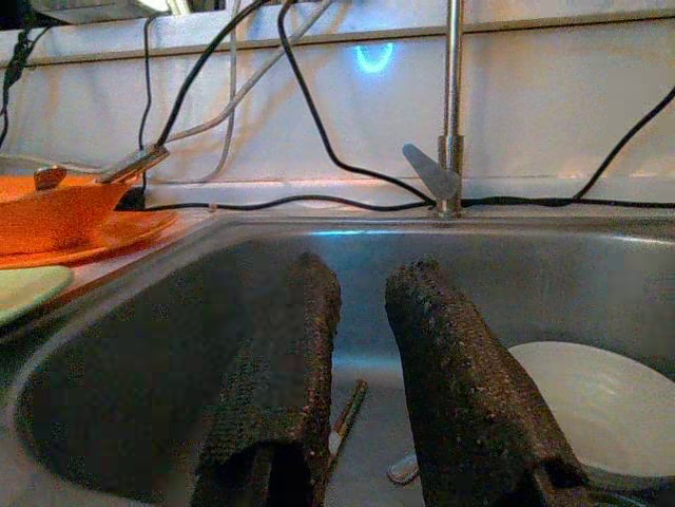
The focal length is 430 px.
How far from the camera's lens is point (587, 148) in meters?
0.480

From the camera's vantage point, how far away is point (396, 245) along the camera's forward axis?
0.447 meters

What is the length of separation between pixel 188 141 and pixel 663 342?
57.3 cm

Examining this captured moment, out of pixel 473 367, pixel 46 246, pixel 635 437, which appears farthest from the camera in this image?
pixel 46 246

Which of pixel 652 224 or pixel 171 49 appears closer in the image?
pixel 652 224

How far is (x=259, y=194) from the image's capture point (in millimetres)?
554

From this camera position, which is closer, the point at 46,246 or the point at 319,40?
the point at 46,246

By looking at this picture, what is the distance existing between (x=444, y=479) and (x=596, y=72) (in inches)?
20.60

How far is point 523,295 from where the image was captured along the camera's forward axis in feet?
1.418

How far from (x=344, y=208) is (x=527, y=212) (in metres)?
0.215

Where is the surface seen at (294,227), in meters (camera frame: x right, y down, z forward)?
(-0.047, -0.019, 0.465)

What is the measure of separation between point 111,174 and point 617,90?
526 millimetres

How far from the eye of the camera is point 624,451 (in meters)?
0.322

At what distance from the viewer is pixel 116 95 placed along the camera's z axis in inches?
21.69

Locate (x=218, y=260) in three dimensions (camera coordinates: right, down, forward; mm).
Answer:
(-116, 15, 409)

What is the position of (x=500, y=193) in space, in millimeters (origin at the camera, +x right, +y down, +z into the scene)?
(196, -62, 505)

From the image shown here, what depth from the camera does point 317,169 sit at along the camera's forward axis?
0.540 m

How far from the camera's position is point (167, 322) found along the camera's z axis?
33.2cm

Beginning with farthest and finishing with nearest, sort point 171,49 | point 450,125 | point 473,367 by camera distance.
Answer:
point 171,49
point 450,125
point 473,367

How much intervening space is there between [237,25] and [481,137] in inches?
12.36

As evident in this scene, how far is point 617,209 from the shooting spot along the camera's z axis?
46.2 cm

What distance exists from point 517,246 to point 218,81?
39.8 centimetres

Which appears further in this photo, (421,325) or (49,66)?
(49,66)
